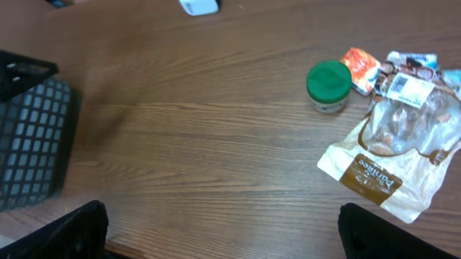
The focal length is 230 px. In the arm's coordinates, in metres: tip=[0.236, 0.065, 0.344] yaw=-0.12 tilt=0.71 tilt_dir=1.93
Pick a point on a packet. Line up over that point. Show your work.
Packet: at (390, 160)
Spot straight below the gripper: (302, 183)
Offset right in the picture ≈ 0.131 m
Offset up in the picture ≈ 0.037 m
Picture right, in the arm's axes = (cos(yaw), sin(yaw)) = (cos(-0.12), sin(-0.12)) = (0.993, -0.120)
Picture up, in the arm's axes = (-sin(yaw), cos(yaw)) = (0.120, 0.993)
Move = offset right · picture right + offset up · picture up = 0.131 · (0.993, -0.120) + 0.037 · (0.120, 0.993) = (0.135, 0.021) m
New position = tip + move = (0.236, 0.065) + (0.135, 0.021) = (0.371, 0.086) m
Length of the move = √(0.135² + 0.021²) = 0.137 m
Lined up before the move (within 0.02 m)? 0.137 ≥ 0.02, so no
